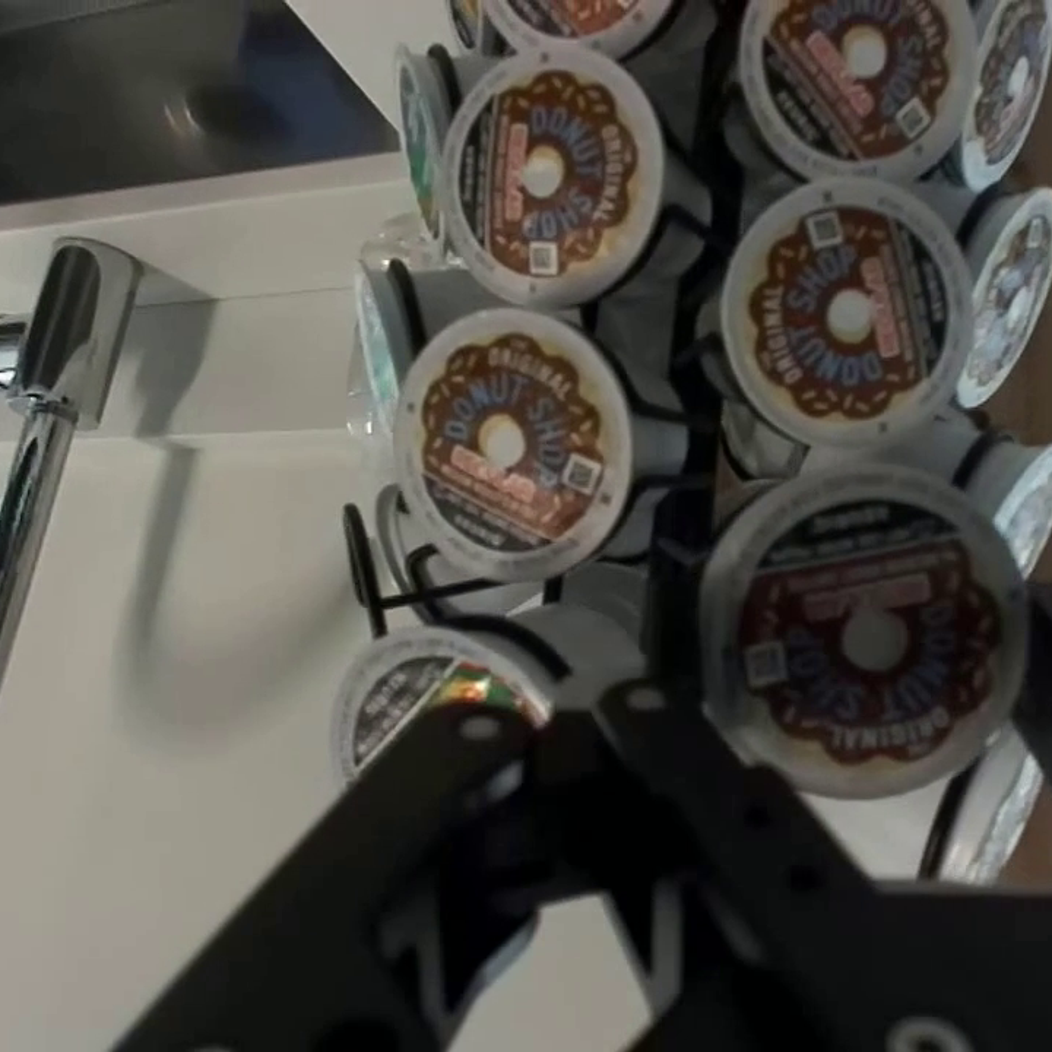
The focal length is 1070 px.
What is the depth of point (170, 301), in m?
0.75
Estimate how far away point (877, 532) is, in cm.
15.7
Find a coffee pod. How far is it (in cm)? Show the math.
Location: (865, 583)
Opposite edges: (861, 462), (861, 798)
Size in the image = 798 − 462 = 336 px
Real size ≈ 5.0 cm
Distance = focal length × real size / size in the image = 1070 × 5.0 / 336 = 15.9 cm
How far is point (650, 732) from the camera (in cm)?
11.7
